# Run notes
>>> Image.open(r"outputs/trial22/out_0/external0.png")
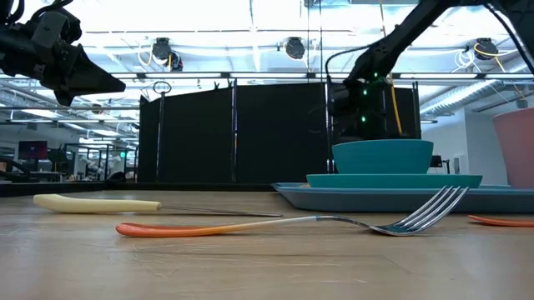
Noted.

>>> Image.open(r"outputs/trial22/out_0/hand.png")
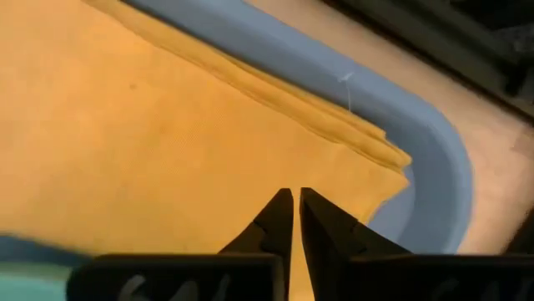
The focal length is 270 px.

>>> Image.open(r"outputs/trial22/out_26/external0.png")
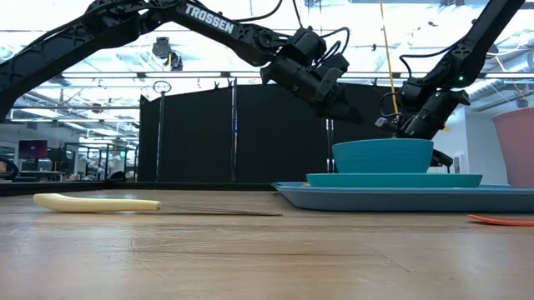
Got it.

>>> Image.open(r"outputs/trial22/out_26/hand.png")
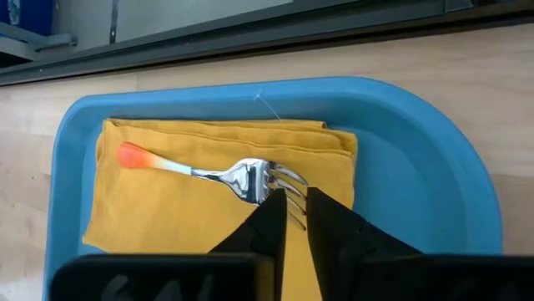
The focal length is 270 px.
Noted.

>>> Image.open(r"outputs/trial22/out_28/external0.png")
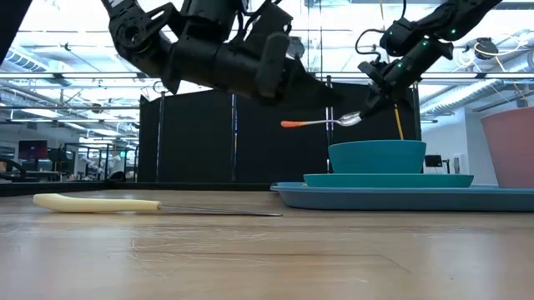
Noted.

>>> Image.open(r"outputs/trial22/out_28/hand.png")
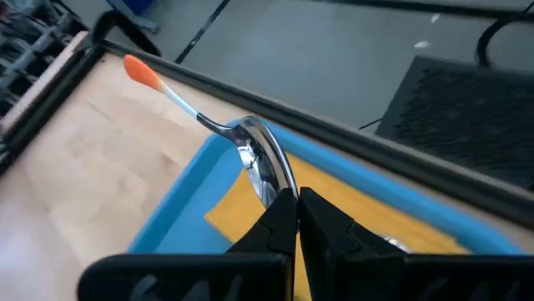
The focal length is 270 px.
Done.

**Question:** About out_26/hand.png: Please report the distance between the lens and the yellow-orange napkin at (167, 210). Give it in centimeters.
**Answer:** Maybe 19.0 cm.

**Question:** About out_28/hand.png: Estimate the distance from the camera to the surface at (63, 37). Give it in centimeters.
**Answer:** Depth: 178.8 cm.

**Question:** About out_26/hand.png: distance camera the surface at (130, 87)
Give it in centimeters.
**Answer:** Estimated at 24.0 cm.

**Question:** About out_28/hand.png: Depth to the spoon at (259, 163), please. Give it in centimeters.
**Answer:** It's about 12.4 cm away.

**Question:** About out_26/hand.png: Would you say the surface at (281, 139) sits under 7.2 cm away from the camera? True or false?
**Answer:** False.

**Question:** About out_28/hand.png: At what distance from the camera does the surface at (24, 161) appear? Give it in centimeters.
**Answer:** Estimated at 53.1 cm.

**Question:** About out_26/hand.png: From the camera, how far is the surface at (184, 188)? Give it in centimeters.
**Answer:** It's roughly 18.4 cm from the lens.

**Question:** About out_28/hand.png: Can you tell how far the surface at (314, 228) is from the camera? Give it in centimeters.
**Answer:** Around 7.6 cm.

